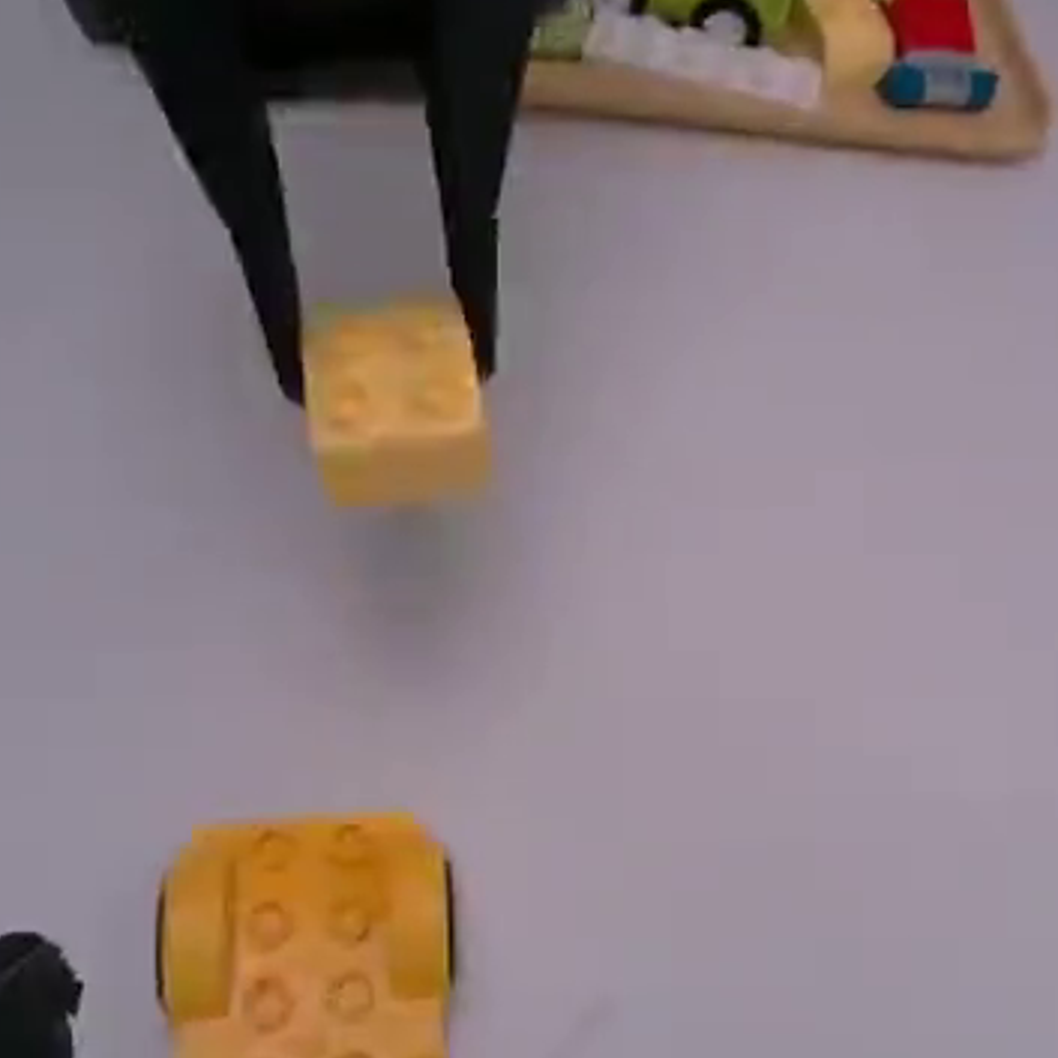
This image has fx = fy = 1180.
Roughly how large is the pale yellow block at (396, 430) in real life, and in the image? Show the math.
Physical span ≈ 3.9 cm
Opposite edges: (381, 311), (406, 501)
Apparent span = √((406 − 381)² + (501 − 311)²) = 192 px
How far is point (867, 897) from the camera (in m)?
0.287
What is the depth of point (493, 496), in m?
0.338
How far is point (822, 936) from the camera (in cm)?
27.9
